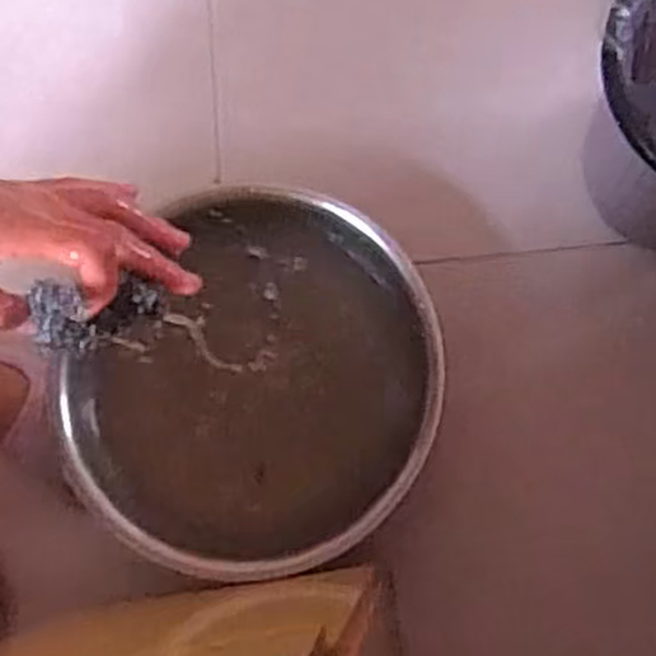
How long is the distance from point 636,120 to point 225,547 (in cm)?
53.1

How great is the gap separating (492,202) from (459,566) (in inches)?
17.78

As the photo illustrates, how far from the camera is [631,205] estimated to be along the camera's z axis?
0.96 metres

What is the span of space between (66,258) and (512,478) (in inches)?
31.55

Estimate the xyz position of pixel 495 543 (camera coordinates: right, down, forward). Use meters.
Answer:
(0.207, 0.265, 1.119)

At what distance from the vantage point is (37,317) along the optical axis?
0.44m

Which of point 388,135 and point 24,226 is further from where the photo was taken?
point 388,135

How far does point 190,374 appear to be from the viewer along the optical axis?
917mm

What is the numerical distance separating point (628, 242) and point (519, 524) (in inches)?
14.84

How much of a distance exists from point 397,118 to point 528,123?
0.15 meters

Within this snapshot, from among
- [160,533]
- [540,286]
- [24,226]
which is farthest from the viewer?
[540,286]

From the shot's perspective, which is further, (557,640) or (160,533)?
(557,640)

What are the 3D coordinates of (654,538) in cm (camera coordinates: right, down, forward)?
(39.8, 25.7, 109.0)

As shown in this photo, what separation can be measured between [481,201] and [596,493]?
1.293ft

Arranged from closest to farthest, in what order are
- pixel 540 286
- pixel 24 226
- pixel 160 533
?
pixel 24 226 < pixel 160 533 < pixel 540 286

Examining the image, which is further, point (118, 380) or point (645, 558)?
point (645, 558)

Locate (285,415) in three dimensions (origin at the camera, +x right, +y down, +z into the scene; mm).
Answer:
(-41, 86, 913)

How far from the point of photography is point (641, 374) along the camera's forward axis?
1.05 m

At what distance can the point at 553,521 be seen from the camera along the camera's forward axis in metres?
1.11

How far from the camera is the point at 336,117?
1.03 m

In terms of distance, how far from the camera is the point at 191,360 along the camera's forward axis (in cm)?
91.4

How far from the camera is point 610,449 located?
1.08 meters

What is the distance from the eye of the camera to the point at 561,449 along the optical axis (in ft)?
3.59
